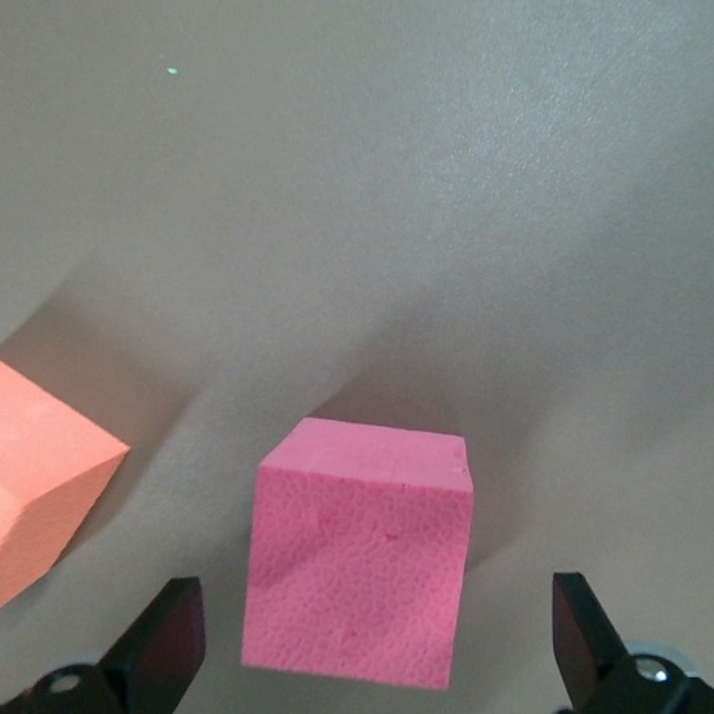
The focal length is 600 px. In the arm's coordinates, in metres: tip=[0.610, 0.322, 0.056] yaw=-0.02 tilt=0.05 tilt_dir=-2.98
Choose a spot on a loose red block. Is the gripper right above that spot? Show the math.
Loose red block: pixel (360, 553)
Going straight down, the gripper lands at: (378, 584)
Gap right in the image ≈ -0.005 m
Gap up in the image ≈ 0.009 m
Image right, in the arm's axes = (cos(yaw), sin(yaw)) = (cos(-0.02), sin(-0.02)) = (1.000, -0.020)
Image up, in the arm's axes = (-sin(yaw), cos(yaw)) = (0.020, 1.000)
Move = gap right × image right + gap up × image up = -0.005 × (1.000, -0.020) + 0.009 × (0.020, 1.000) = (-0.005, 0.009) m
Target = tip + move = (0.610, 0.322) + (-0.005, 0.009) = (0.605, 0.331) m
Distance to move = √((-0.005)² + 0.009²) = 0.010 m
Lined up (within 0.02 m)? 0.010 < 0.02, so yes
